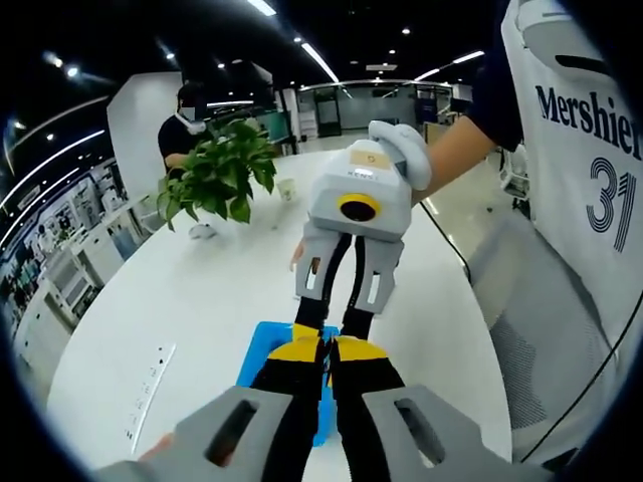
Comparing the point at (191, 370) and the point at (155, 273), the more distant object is the point at (155, 273).
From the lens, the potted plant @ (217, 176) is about 441 millimetres away.
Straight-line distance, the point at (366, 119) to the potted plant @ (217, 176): 6342 millimetres.
